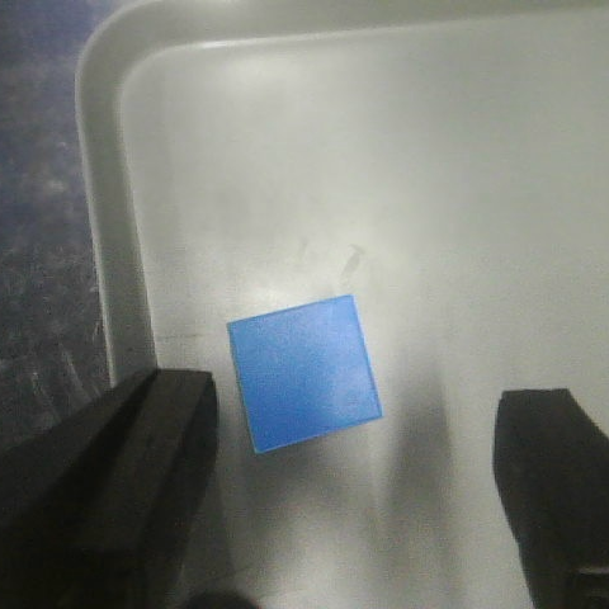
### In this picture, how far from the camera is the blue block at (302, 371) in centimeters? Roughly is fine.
17 centimeters

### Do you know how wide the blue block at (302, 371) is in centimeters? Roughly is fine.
3 centimeters

